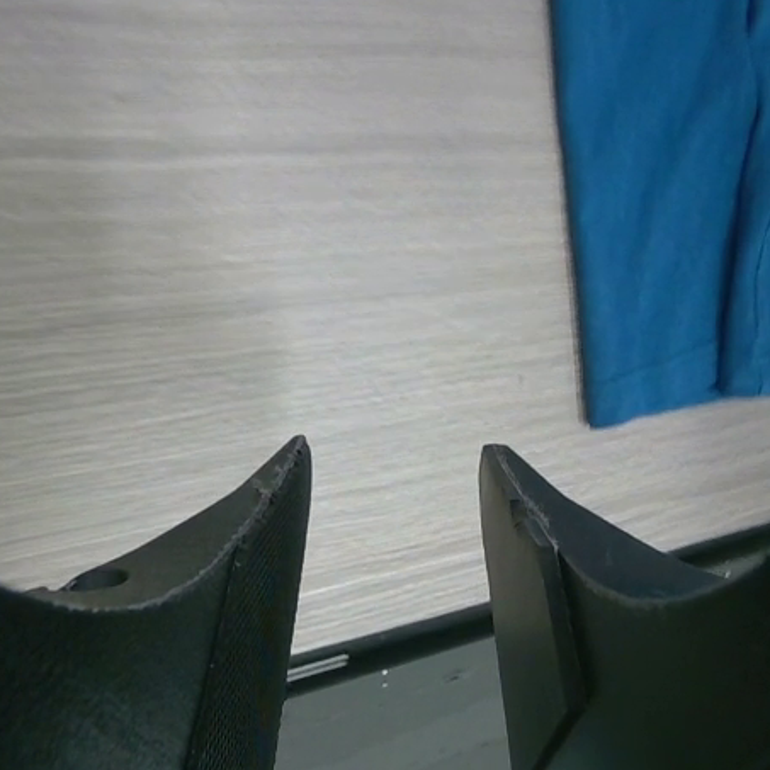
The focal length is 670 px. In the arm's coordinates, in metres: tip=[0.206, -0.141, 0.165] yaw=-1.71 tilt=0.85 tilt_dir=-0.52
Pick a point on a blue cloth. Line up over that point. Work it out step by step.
Blue cloth: at (713, 79)
Going straight down, the gripper lands at: (265, 380)
Offset right in the picture: about 0.241 m
Offset up in the picture: about 0.153 m
Picture right, in the arm's axes = (cos(yaw), sin(yaw)) = (cos(-1.71), sin(-1.71)) = (-0.139, -0.990)
Picture up, in the arm's axes = (-sin(yaw), cos(yaw)) = (0.990, -0.139)
Move = offset right * picture right + offset up * picture up = 0.241 * (-0.139, -0.990) + 0.153 * (0.990, -0.139) = (0.118, -0.260) m
New position = tip + move = (0.206, -0.141) + (0.118, -0.260) = (0.324, -0.401) m
Length of the move = sqrt(0.118^2 + (-0.260)^2) = 0.286 m
Lined up before the move (within 0.02 m)? 0.286 >= 0.02, so no
